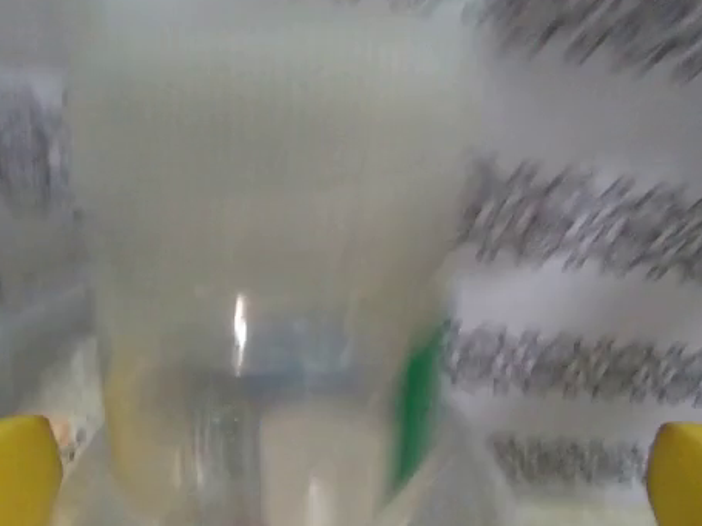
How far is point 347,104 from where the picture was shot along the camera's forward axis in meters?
0.288

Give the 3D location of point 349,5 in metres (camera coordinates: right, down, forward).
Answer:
(-0.001, -0.116, 0.267)

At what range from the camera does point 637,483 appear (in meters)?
0.599

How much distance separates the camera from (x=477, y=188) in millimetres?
344

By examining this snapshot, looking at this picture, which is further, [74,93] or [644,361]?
[644,361]

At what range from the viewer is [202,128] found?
0.283 meters

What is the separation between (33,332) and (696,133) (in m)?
0.365

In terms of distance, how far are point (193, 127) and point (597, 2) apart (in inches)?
7.76

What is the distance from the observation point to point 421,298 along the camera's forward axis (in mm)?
385

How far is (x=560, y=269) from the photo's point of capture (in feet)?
1.288

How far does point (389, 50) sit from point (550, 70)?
3.22 inches

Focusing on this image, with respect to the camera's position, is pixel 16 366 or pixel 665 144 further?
pixel 665 144

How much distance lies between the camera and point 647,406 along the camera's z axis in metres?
0.510

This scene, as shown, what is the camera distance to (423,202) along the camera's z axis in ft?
1.107

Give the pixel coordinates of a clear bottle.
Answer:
(273, 287)

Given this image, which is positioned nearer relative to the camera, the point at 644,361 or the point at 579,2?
the point at 579,2

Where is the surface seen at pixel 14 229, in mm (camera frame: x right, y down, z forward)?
(-191, -19, 341)

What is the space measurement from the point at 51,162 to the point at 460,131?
215 millimetres
